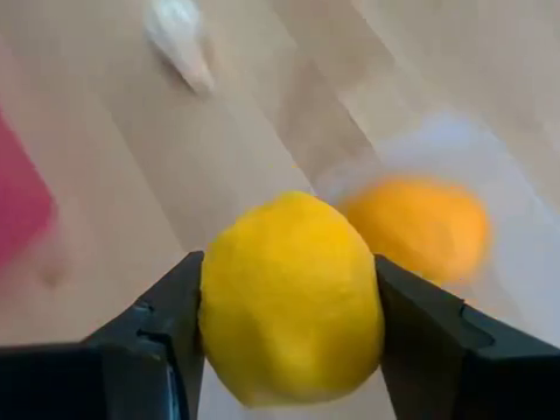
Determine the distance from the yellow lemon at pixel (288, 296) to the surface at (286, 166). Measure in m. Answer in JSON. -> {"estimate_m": 0.183}
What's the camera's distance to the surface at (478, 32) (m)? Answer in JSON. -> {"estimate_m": 0.263}
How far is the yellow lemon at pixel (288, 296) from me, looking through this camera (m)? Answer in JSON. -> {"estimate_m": 0.076}
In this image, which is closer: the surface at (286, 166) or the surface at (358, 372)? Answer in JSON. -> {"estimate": "surface at (358, 372)"}
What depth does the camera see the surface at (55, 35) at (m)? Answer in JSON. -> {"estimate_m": 0.283}
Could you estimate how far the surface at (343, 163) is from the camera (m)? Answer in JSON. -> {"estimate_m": 0.251}
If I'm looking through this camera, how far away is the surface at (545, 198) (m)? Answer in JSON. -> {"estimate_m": 0.240}
